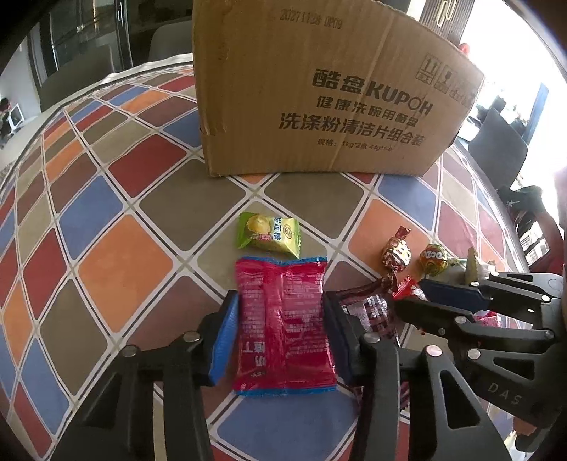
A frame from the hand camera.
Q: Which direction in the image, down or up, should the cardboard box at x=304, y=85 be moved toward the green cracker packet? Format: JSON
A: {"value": "down"}
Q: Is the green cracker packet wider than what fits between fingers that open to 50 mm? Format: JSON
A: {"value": false}
